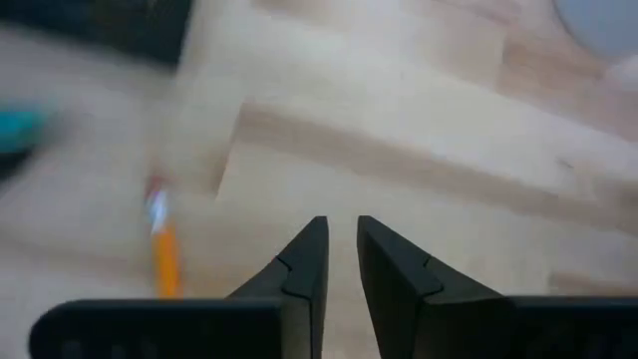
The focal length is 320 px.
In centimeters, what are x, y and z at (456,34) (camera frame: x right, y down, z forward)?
(7.5, -7.9, 17.5)

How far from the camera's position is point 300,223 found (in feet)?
0.503

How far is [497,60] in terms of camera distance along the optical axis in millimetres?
180

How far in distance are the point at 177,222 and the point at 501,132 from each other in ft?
0.572

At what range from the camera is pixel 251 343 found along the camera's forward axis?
3.5 centimetres

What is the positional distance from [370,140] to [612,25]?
0.160 meters

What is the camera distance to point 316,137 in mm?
156

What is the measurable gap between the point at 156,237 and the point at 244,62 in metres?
0.088

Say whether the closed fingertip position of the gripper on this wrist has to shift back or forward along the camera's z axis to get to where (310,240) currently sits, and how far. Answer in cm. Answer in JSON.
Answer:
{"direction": "back", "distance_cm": 2.6}

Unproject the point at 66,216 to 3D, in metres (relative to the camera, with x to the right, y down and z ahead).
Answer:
(-0.103, 0.015, 0.131)

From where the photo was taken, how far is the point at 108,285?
134 mm

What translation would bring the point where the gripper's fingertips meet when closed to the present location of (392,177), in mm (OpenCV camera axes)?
(27, -20, 55)

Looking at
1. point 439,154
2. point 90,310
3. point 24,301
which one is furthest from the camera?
point 439,154

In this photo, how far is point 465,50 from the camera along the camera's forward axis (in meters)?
0.176

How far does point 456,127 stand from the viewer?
0.568 feet

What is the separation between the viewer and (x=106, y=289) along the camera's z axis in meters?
0.134

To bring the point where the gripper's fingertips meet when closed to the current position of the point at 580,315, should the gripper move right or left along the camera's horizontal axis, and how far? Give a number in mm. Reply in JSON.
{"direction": "right", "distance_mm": 18}

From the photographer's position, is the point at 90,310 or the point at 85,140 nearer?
the point at 90,310

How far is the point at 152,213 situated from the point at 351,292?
3.89 inches

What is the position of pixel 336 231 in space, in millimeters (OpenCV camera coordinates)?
(9, 25, 157)

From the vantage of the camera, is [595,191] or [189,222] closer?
[189,222]

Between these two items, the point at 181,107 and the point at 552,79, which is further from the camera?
the point at 552,79

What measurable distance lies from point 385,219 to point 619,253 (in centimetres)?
15.6

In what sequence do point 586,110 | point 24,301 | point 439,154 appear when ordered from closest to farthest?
point 24,301 < point 439,154 < point 586,110

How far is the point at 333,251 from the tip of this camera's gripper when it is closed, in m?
0.050

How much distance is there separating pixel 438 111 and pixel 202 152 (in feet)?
0.396

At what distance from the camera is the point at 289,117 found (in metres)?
0.153
